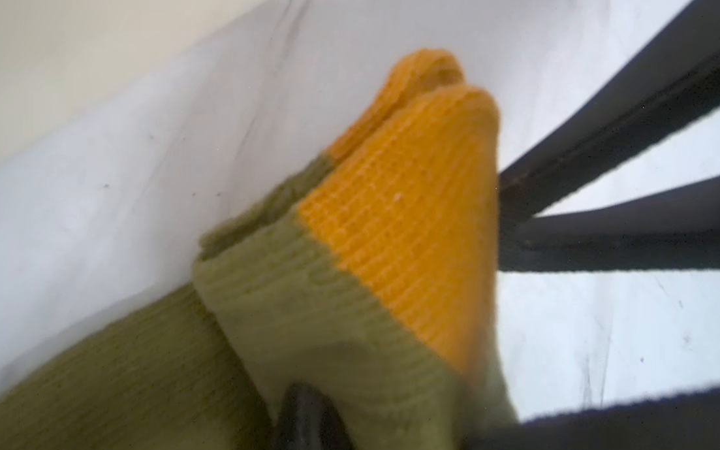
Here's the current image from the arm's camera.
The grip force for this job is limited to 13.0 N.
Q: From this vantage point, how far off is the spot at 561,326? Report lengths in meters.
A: 0.164 metres
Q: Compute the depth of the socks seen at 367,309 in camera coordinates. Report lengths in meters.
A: 0.066 metres
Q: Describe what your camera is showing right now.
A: A folded olive-green and orange knitted item, which looks like socks, is on a pale marbled surface with dark gripper parts around it.
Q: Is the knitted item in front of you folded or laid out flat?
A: It is folded over on itself.
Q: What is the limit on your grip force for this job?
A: The grip force limit is 13.0 N.
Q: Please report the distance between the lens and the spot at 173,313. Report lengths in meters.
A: 0.095 metres
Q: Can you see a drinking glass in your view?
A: No, there isn't one.
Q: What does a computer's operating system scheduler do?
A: It decides which process or thread gets to run on the processor and when.
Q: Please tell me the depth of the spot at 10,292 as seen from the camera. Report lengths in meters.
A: 0.087 metres
